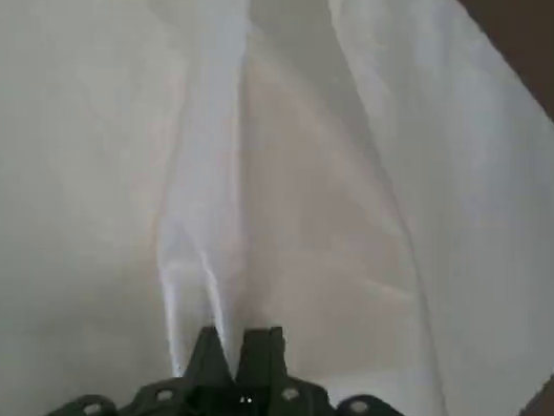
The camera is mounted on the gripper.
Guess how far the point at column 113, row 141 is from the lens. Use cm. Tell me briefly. The estimated depth of the point at column 113, row 141 from the camera is 18.0 cm.
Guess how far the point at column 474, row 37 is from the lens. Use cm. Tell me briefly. The estimated depth of the point at column 474, row 37 from the camera is 22.2 cm.
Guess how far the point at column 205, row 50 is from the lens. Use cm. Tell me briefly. The estimated depth of the point at column 205, row 50 from the camera is 19.3 cm.
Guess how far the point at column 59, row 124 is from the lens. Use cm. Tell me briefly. The estimated depth of the point at column 59, row 124 from the camera is 17.6 cm.
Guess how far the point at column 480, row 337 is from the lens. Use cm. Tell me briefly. The estimated depth of the point at column 480, row 337 from the camera is 21.5 cm.
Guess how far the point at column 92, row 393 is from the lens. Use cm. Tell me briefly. The estimated depth of the point at column 92, row 393 from the camera is 16.9 cm.
